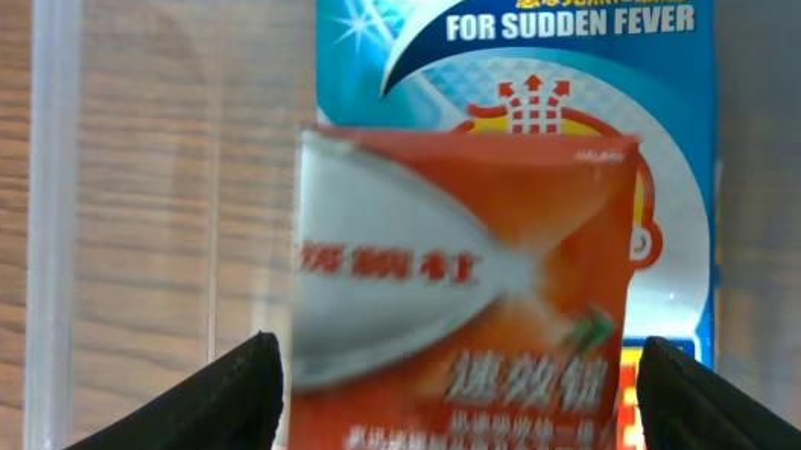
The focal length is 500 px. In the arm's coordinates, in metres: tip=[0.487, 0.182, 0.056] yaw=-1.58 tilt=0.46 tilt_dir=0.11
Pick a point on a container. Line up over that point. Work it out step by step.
Container: at (175, 84)
Where the gripper would land: (458, 376)
Error right in the image ≈ -0.100 m
Error up in the image ≈ 0.073 m
Image right, in the arm's axes = (cos(yaw), sin(yaw)) = (cos(-1.58), sin(-1.58)) = (-0.009, -1.000)
Image up, in the arm's axes = (-sin(yaw), cos(yaw)) = (1.000, -0.009)
Move = error right * image right + error up * image up = -0.100 * (-0.009, -1.000) + 0.073 * (1.000, -0.009) = (0.074, 0.099) m
New position = tip + move = (0.487, 0.182) + (0.074, 0.099) = (0.561, 0.281) m
Length of the move = sqrt(0.074^2 + 0.099^2) = 0.124 m
Lined up already (within 0.02 m)? 0.124 >= 0.02, so no
